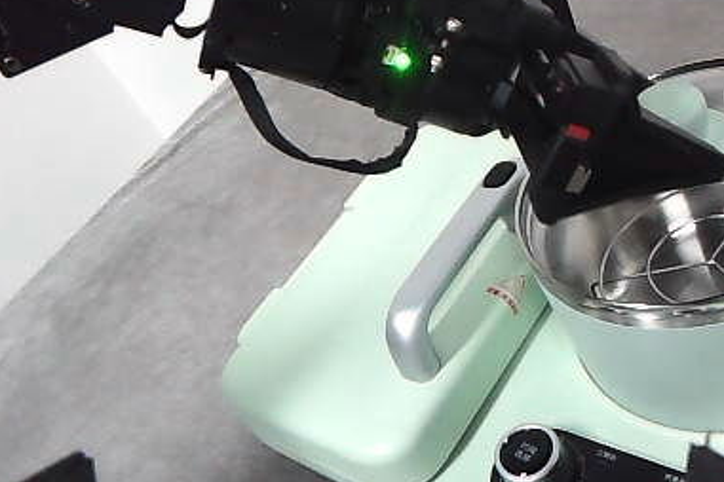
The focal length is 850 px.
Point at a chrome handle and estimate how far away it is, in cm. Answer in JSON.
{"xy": [491, 203], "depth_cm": 45.8}
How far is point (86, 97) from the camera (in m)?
1.563
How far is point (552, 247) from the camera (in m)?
0.403
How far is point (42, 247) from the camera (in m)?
1.557
